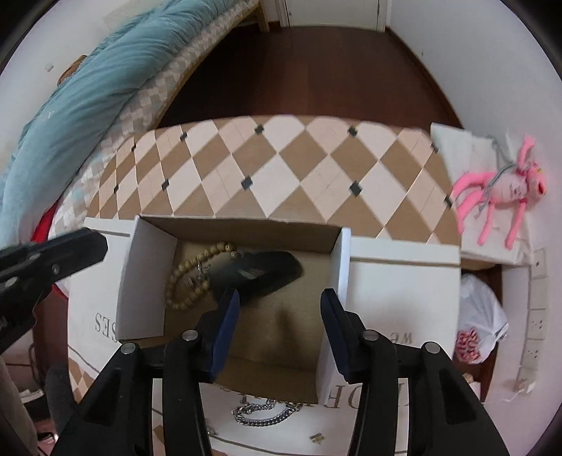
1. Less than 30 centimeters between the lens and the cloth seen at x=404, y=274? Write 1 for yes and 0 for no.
1
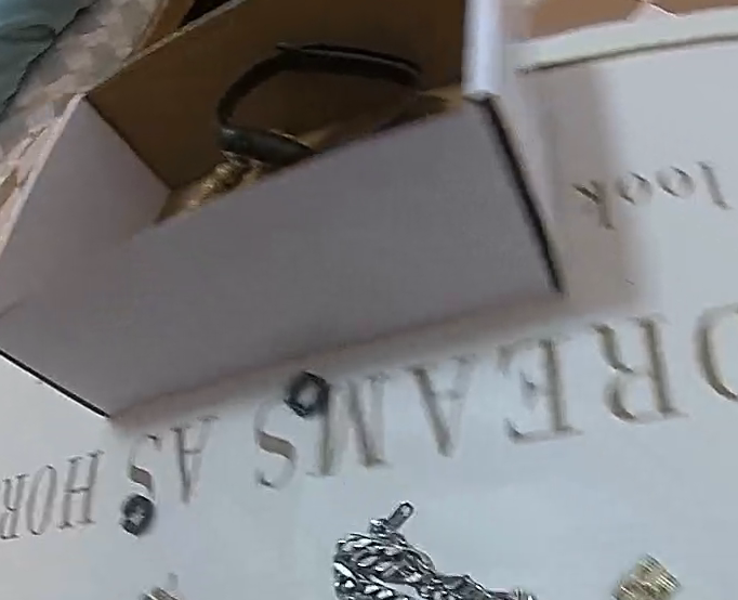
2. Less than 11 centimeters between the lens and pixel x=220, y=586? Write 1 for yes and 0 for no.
0
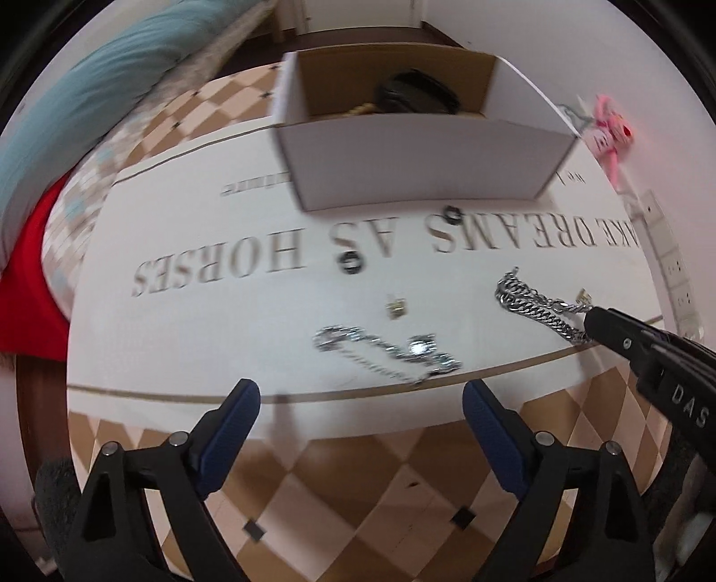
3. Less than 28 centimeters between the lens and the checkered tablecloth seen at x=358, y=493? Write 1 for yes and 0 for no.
1
